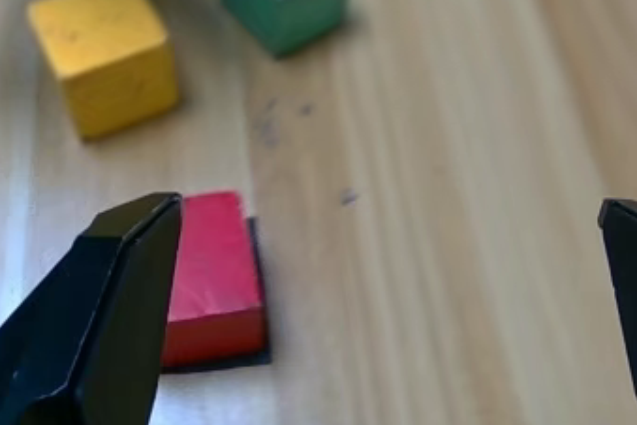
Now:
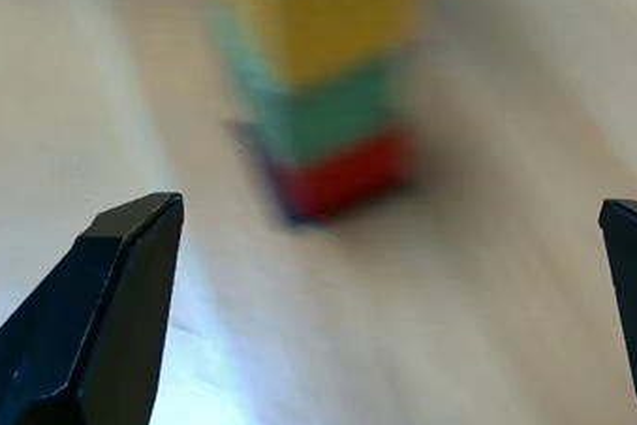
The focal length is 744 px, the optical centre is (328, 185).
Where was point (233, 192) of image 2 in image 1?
hidden
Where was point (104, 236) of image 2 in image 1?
on the gripper
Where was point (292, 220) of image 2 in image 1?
hidden
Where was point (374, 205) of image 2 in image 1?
[227, 364]
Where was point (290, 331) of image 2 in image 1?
out of view
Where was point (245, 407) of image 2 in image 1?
out of view
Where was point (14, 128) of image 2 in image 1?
out of view
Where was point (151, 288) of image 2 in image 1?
on the gripper
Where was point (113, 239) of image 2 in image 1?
on the gripper
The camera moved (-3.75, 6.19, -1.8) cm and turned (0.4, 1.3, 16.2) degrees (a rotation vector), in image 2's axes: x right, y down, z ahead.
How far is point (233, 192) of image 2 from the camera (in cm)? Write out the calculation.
In image 1: hidden, so can't triangulate
Estimated depth ≈ 26.9 cm
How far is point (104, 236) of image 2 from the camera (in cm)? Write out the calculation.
In image 1: it moves with the camera, so can't triangulate
Estimated depth ≈ 10.4 cm
